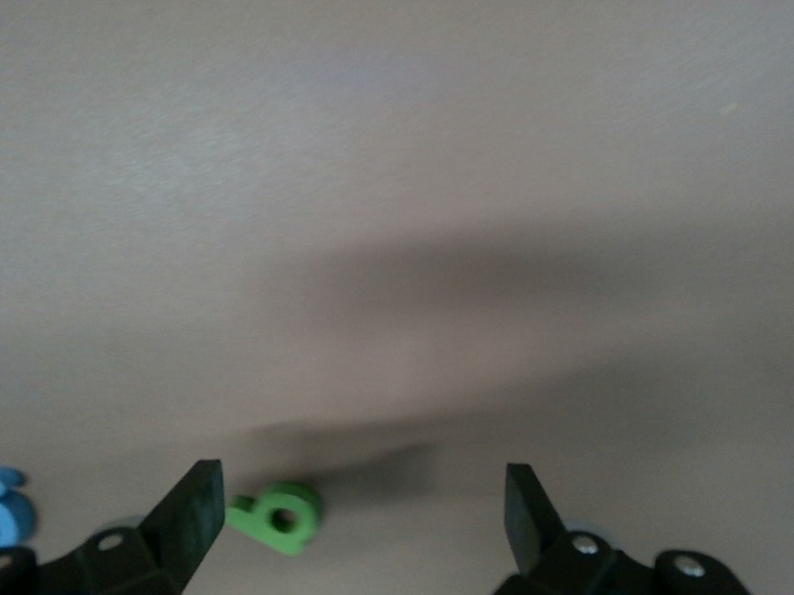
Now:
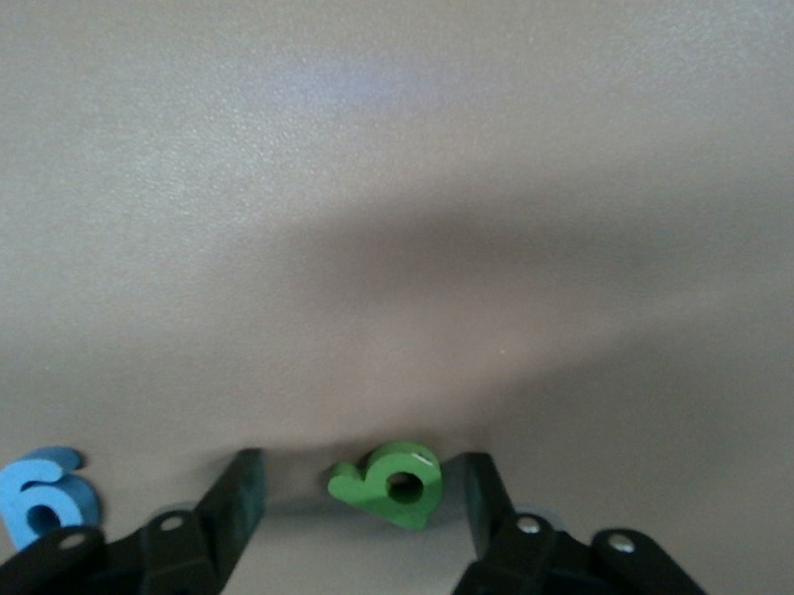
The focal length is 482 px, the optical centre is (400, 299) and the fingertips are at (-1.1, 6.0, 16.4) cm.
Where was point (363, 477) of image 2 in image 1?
[251, 510]
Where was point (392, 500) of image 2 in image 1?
[274, 529]
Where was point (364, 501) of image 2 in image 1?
[250, 529]
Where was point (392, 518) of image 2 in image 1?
[274, 544]
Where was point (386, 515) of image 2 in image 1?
[270, 541]
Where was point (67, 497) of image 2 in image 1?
[8, 514]
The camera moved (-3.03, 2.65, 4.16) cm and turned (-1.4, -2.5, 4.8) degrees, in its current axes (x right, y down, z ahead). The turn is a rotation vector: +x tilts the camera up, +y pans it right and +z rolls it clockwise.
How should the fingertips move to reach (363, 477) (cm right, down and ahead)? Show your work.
In image 1: (251, 510)
Lens distortion: small
Corrected for the turn = (251, 510) rotated by (1.4, 2.5, -4.8) degrees = (292, 504)
Disparity in x = 292 - 363 = -71 px
Pixels from centre = 292 - 400 = -108 px
Depth = (focal length * move right - pixels from centre * move ahead) / disparity = (482 * (-3.03) - (-108) * 4.16) / (-71) = (-1460.46 - (-449.28)) / (-71) = -1011.18 / (-71) = 14.2 cm
Right of the camera = (x - centre x) * depth / focal length = (363 - 400) * 14.2 / 482 = -1.1 cm
Down from the camera = (y - centre y) * depth / focal length = (477 - 299) * 14.2 / 482 = 5.2 cm
Offset = (right, down, depth) - fingertips = (-1.1, 5.2, 14.2) - (-1.1, 6.0, 16.4) = (0.0, -0.8, -2.2) cm
Between the fingers? yes
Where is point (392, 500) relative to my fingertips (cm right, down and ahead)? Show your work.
In image 1: (274, 529)
Lens distortion: small
Corrected for the turn = (274, 529) rotated by (1.4, 2.5, -4.8) degrees = (316, 521)
Disparity in x = 316 - 392 = -76 px
Pixels from centre = 316 - 400 = -84 px
Depth = (focal length * move right - pixels from centre * move ahead) / disparity = (482 * (-3.03) - (-84) * 4.16) / (-76) = (-1460.46 - (-349.44)) / (-76) = -1111.02 / (-76) = 14.6 cm
Right of the camera = (x - centre x) * depth / focal length = (392 - 400) * 14.6 / 482 = -0.2 cm
Down from the camera = (y - centre y) * depth / focal length = (500 - 299) * 14.6 / 482 = 6.1 cm
Offset = (right, down, depth) - fingertips = (-0.2, 6.1, 14.6) - (-1.1, 6.0, 16.4) = (0.9, 0.1, -1.8) cm
Between the fingers? yes
